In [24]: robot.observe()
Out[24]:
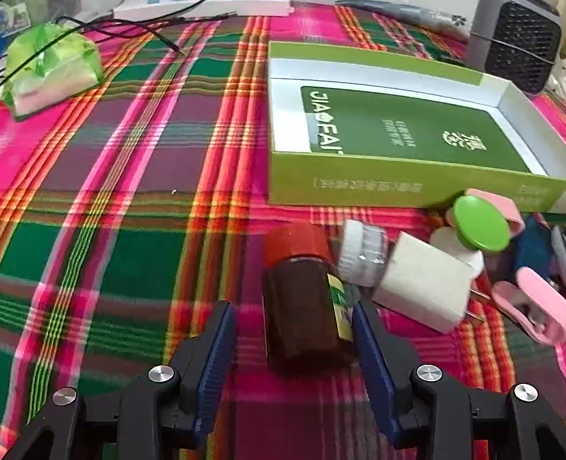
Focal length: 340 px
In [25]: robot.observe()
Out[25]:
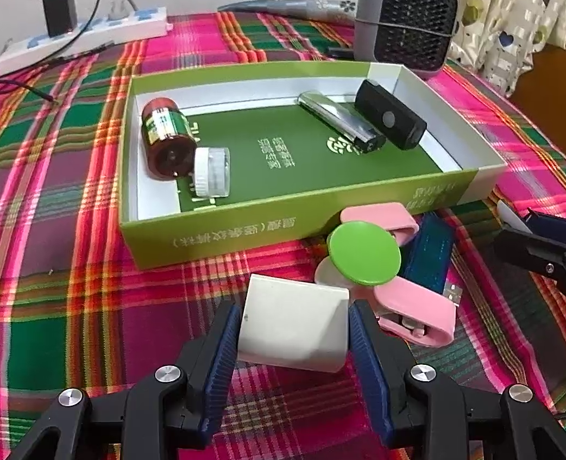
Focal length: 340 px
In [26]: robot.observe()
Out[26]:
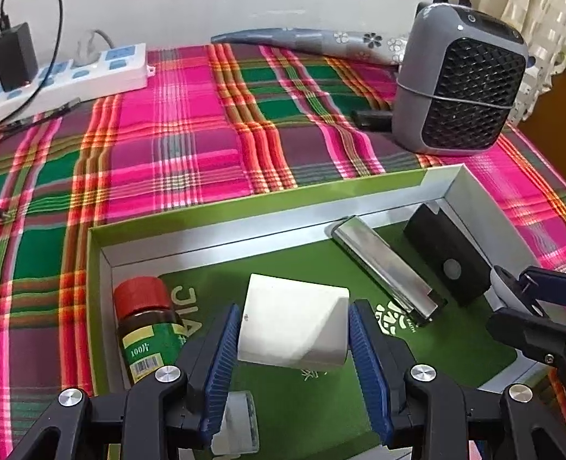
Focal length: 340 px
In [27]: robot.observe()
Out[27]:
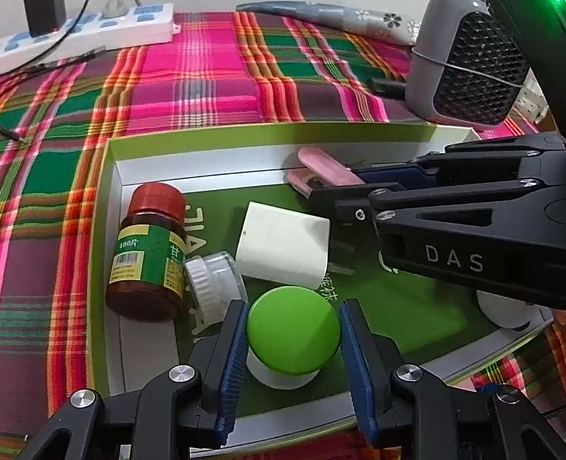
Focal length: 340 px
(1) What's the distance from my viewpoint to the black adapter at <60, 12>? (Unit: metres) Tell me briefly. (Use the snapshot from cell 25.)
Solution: 0.294 meters.
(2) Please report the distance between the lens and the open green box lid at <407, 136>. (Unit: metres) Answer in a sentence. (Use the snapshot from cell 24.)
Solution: The depth is 0.221 meters.
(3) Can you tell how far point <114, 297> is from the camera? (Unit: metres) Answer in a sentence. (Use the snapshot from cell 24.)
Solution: I'd estimate 0.136 meters.
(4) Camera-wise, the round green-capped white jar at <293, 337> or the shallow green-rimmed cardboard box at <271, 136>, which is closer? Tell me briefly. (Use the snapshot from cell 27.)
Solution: the round green-capped white jar
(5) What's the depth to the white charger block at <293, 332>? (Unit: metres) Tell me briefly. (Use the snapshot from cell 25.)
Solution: 0.116 meters or so.
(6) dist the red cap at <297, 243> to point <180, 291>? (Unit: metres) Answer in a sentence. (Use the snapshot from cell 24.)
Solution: It's about 0.057 meters.
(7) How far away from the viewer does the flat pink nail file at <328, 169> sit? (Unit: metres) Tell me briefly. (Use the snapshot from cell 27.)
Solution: Looks like 0.169 meters.
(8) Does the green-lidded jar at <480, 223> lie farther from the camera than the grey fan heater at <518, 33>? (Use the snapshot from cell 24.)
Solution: Nope.
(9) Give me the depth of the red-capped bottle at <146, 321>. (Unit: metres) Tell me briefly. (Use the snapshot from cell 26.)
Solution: Somewhere near 0.125 meters.
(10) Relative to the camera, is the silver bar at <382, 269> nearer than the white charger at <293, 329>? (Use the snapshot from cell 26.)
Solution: Nope.
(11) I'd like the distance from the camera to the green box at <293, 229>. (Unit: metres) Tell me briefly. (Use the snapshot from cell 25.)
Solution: Looks like 0.166 meters.
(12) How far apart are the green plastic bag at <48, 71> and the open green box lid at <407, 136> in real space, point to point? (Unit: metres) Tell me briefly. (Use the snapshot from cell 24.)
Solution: Around 0.290 meters.
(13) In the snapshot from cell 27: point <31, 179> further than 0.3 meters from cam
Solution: Nope.
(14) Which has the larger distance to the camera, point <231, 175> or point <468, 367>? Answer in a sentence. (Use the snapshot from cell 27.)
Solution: Point <231, 175> is farther.
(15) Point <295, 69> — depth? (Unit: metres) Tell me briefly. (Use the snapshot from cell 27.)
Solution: Roughly 0.289 meters.
